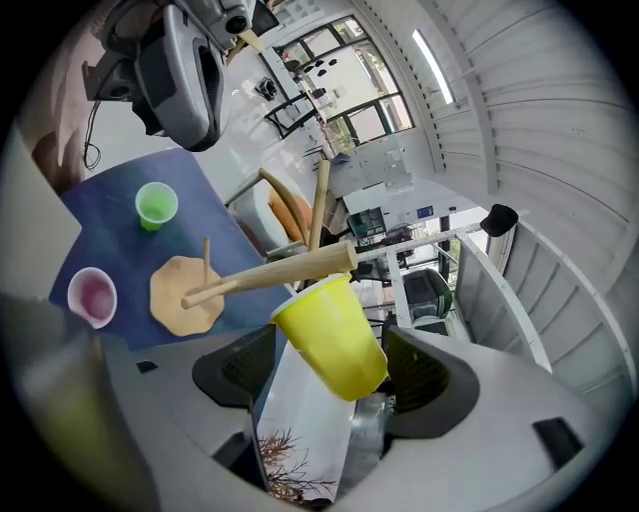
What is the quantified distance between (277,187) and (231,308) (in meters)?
0.49

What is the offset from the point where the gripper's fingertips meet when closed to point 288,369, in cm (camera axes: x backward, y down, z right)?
(-34.5, 35.5, -13.1)

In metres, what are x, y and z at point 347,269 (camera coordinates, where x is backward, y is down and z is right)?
(-0.098, 0.010, 0.014)

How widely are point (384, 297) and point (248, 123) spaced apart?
5870mm

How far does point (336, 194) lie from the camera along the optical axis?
3566mm

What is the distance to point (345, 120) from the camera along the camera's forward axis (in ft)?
9.64

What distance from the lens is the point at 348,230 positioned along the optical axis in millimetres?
1619

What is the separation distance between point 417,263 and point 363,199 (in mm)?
3060

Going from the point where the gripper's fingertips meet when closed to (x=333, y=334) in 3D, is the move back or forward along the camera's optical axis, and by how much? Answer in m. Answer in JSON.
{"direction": "back", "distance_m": 0.030}

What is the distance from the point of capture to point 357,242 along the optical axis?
391.9cm

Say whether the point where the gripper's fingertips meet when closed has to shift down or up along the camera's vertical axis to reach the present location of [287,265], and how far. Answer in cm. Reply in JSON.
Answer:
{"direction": "up", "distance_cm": 4.4}

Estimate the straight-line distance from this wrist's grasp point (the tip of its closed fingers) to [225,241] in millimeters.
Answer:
355

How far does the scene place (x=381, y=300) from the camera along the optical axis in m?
4.93

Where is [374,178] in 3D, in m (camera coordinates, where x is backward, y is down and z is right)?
(-3.188, -1.752, 1.103)

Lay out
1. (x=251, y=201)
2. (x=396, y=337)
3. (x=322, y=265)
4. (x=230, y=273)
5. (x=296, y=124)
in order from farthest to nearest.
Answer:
(x=296, y=124)
(x=251, y=201)
(x=230, y=273)
(x=322, y=265)
(x=396, y=337)

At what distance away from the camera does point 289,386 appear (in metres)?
0.43

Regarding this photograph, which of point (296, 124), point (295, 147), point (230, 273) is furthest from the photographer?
point (295, 147)

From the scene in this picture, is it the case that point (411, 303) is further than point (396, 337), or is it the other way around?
point (411, 303)

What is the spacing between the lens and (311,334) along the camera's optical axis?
0.294ft

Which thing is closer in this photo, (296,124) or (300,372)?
(300,372)

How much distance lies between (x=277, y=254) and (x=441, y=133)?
157.89 inches

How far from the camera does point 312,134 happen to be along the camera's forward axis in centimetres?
291.6

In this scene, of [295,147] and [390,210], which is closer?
[295,147]

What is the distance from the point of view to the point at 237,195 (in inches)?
23.32

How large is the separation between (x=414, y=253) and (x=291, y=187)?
4392mm

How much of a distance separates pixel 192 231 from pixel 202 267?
0.277 ft

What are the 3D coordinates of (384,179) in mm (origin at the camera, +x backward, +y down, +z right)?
(-3180, -1742, 1343)
